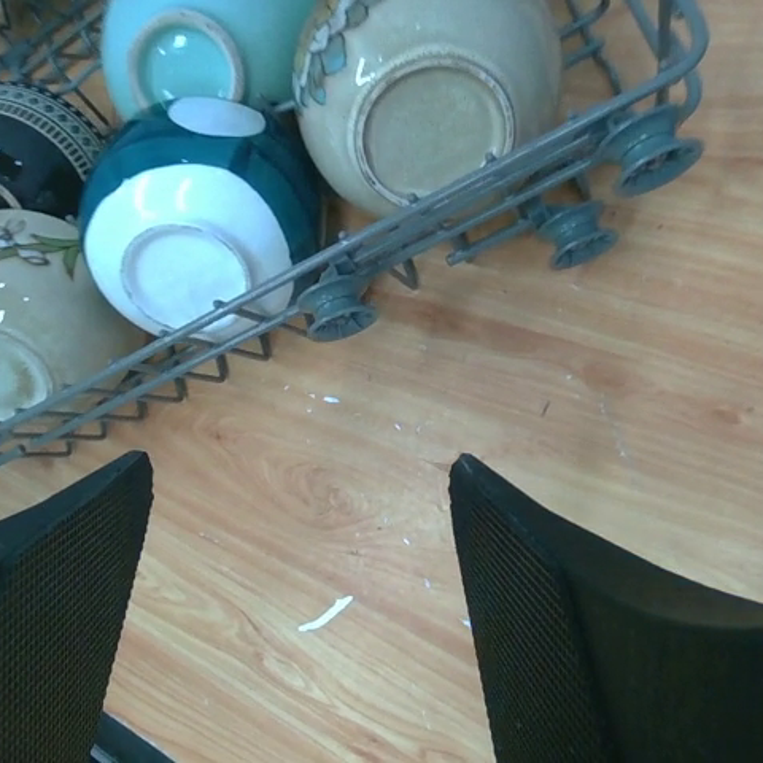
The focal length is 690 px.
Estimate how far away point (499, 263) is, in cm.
32.3
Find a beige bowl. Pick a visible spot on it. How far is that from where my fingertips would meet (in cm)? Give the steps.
Where the fingertips would meet: at (298, 467), depth: about 14.9 cm
Beige bowl: at (428, 75), depth: about 23.7 cm
Forward = object depth - fingertip depth = 23.7 - 14.9 = 8.8 cm
Right of the fingertips: about 4.2 cm
Down from the fingertips: about -12.5 cm
Total distance = sqrt(forward^2 + right^2 + down^2) = sqrt(8.8^2 + 4.2^2 + (-12.5)^2) = 15.9 cm
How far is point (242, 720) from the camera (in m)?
0.350
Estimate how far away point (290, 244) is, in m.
0.290
